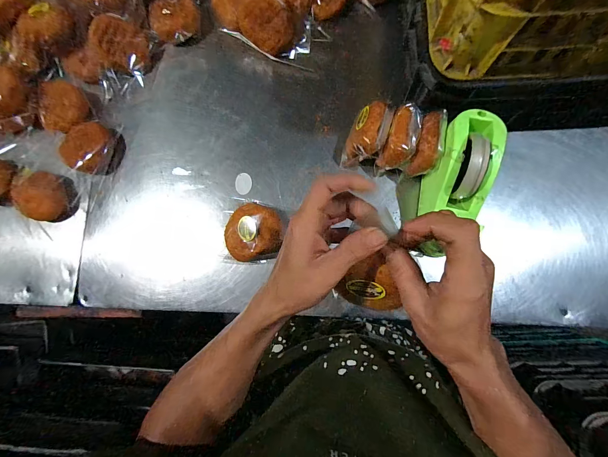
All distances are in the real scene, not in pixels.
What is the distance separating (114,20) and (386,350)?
0.714m

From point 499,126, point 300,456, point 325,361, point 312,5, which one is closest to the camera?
point 300,456

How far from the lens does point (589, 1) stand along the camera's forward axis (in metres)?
0.260

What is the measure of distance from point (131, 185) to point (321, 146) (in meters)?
0.361

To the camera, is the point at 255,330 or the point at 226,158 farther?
the point at 226,158

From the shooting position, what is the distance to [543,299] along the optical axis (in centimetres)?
44.6

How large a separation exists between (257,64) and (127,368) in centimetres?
75.1

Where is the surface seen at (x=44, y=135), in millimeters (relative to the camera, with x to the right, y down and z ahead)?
(-468, -168, 513)

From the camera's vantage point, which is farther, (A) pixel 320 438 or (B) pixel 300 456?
(A) pixel 320 438

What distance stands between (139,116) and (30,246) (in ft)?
1.039

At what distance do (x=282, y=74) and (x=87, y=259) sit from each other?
1.637 feet

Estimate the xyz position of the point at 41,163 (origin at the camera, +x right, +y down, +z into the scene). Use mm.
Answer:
(-470, -115, 510)

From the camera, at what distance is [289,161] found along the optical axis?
516 mm

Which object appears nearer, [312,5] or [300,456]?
[300,456]

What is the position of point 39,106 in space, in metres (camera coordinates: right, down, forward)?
(-0.491, -0.226, 0.530)

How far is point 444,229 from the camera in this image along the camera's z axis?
0.191 metres

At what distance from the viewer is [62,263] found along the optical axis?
0.524 meters

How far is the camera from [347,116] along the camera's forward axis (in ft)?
1.716

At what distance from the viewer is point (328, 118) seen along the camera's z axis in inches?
20.83

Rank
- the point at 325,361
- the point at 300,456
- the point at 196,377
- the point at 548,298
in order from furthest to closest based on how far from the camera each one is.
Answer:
the point at 548,298 > the point at 325,361 > the point at 196,377 > the point at 300,456

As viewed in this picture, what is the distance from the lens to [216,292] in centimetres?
50.9

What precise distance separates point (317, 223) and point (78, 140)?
542 millimetres

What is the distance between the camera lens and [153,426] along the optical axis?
290mm
